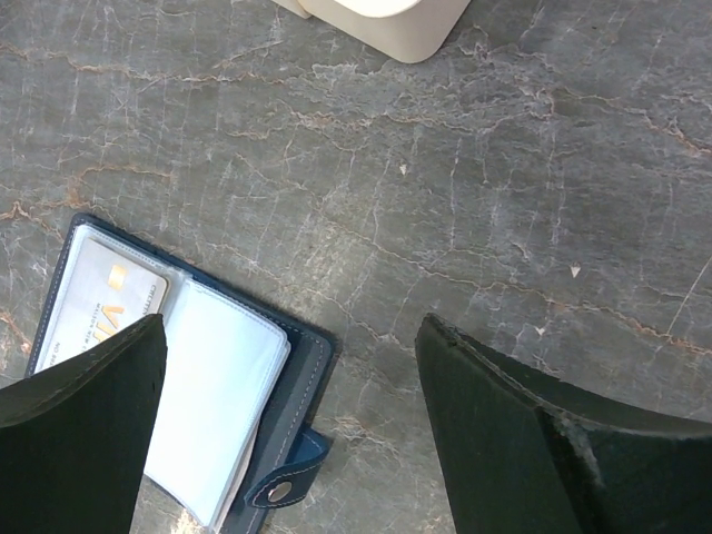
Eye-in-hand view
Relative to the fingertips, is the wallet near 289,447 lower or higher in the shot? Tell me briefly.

The wallet near 289,447 is lower in the shot.

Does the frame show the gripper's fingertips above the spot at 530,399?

Yes.

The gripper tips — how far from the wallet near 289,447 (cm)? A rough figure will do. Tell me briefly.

Distance from the fingertips to the wallet near 289,447: 8 cm.

